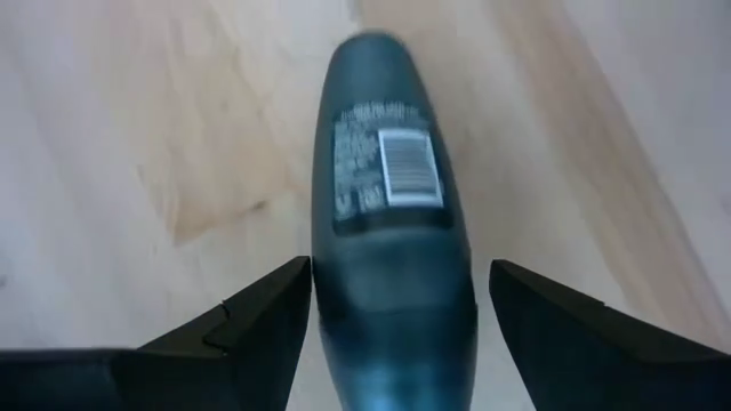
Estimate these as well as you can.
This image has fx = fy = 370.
From the viewpoint of this shot, is point (366, 112) under 6 centimetres away?
Answer:
no
distance from camera to point (337, 66)? I need it in centimetres. Digits only.
Answer:
11.2
Which of these is closer to the viewer: point (302, 244) or point (323, 301)?
Answer:
point (323, 301)
